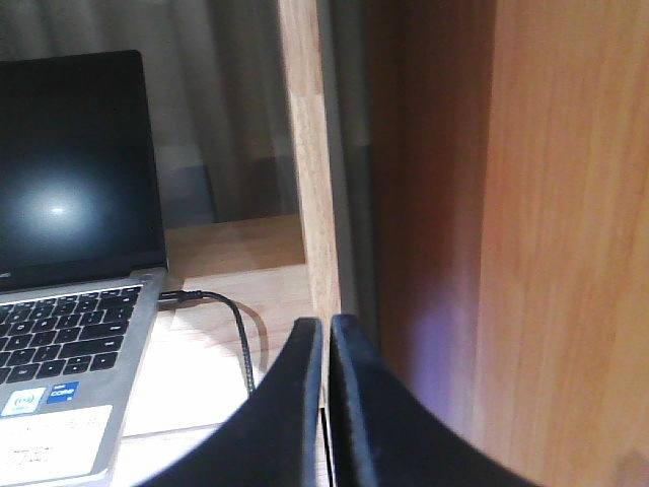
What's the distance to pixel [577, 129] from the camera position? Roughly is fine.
28 centimetres

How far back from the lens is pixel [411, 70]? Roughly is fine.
53 centimetres

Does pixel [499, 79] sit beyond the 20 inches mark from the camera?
no

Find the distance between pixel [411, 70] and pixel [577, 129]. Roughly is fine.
28 centimetres

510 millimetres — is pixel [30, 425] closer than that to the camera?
yes

